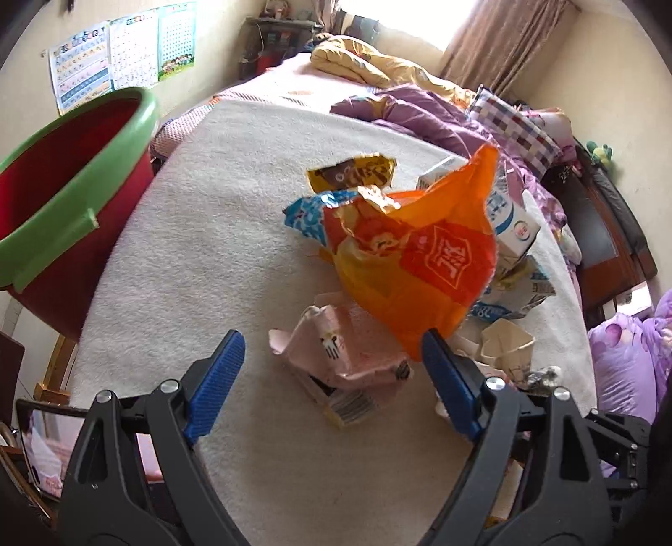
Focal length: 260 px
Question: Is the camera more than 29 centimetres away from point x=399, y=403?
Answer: No

